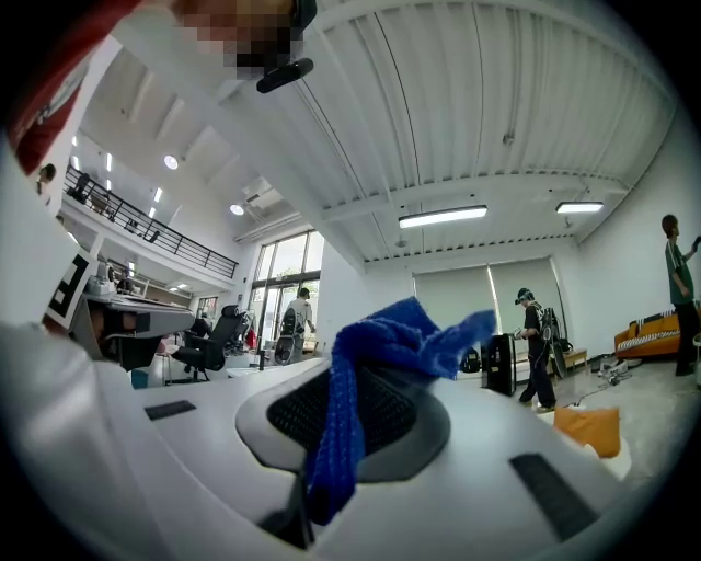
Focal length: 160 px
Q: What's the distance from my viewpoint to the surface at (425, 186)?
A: Approx. 179.7 centimeters
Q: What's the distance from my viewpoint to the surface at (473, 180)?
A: Approx. 156.4 centimeters
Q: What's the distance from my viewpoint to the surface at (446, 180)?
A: Approx. 171.5 centimeters
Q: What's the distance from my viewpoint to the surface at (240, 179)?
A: Approx. 442.6 centimeters
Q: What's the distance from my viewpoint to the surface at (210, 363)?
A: Approx. 131.3 centimeters
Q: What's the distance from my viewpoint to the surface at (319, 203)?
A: Approx. 223.5 centimeters
